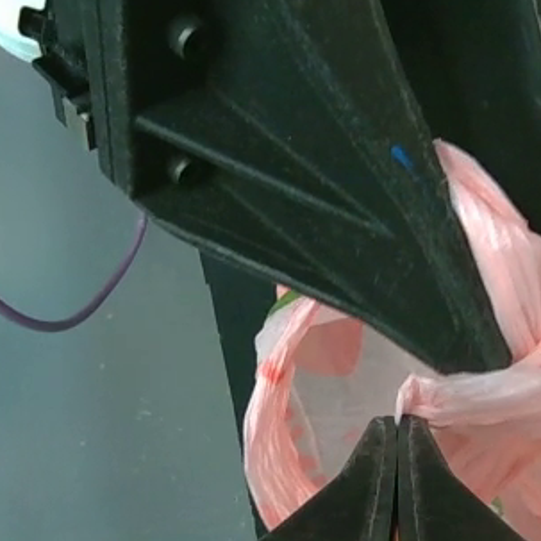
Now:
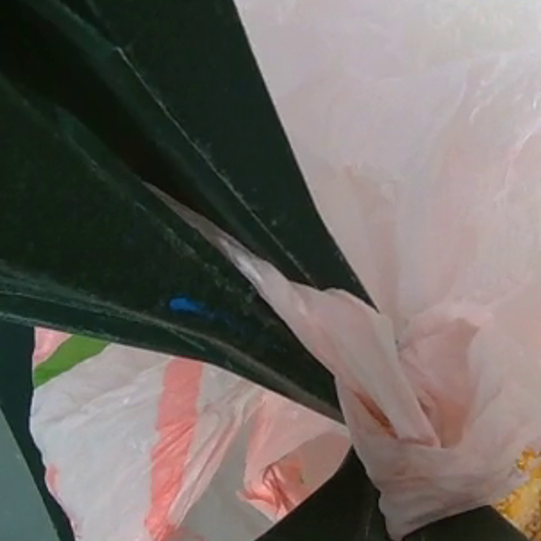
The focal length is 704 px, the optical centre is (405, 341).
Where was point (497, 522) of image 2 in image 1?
on the gripper
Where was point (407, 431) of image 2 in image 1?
moved
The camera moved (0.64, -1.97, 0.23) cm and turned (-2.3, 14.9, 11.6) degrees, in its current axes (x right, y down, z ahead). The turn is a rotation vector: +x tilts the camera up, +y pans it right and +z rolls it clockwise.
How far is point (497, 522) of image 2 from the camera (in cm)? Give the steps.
Match in image 1: it moves with the camera, so can't triangulate
Depth ≈ 8.9 cm
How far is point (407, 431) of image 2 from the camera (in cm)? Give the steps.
Match in image 1: it moved, so can't triangulate
Depth ≈ 10.3 cm
